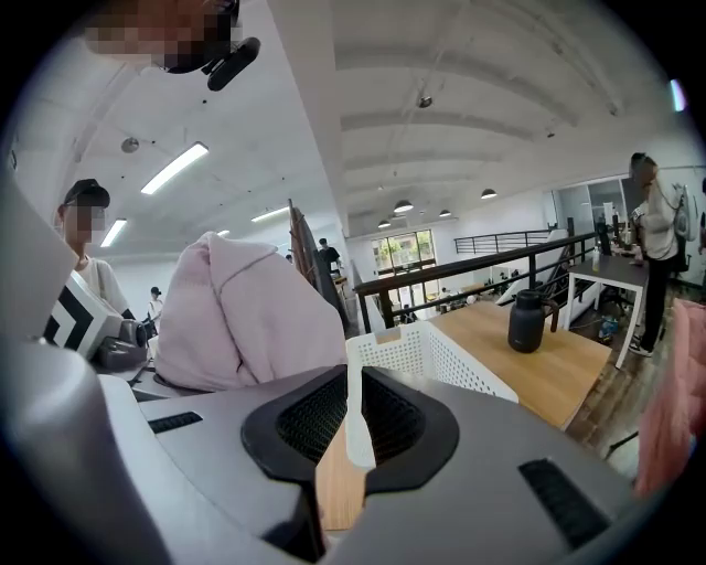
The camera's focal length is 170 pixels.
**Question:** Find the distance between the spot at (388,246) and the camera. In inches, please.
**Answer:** 273.6 in

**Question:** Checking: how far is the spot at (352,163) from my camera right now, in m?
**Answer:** 3.862 m

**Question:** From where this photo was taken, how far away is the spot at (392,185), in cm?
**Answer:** 530.1 cm

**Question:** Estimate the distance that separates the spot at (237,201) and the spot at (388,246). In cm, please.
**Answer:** 576.9 cm

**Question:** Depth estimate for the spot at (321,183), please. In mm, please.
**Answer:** 4514 mm

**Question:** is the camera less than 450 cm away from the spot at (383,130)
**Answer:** Yes

